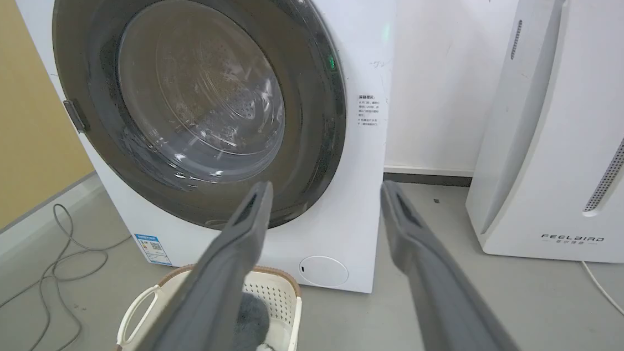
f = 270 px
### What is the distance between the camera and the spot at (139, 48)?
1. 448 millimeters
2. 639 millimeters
1

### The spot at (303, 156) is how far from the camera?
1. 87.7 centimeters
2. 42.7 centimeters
2

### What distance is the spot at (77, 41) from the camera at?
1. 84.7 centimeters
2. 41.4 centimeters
2

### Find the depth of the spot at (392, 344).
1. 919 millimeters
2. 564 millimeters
2

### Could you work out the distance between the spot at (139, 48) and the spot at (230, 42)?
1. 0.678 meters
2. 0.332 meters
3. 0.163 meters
3

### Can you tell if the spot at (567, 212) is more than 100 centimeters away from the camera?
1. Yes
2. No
2

